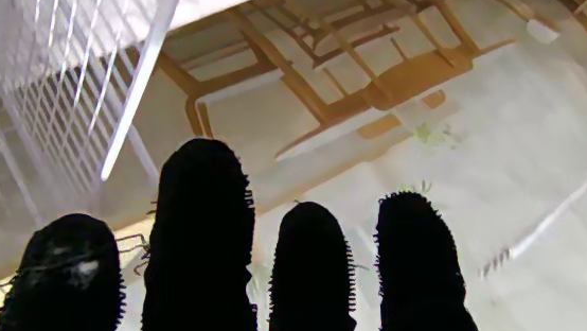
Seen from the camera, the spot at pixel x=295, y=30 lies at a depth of 0.84 m.
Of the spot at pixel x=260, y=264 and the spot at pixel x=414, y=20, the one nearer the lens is the spot at pixel x=260, y=264.
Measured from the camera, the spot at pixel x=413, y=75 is 0.81 m away.
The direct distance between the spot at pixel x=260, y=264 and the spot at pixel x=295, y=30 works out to 0.35 m.
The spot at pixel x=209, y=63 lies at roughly 0.80 m from the camera.
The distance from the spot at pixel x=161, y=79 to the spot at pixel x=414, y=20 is 0.38 m.
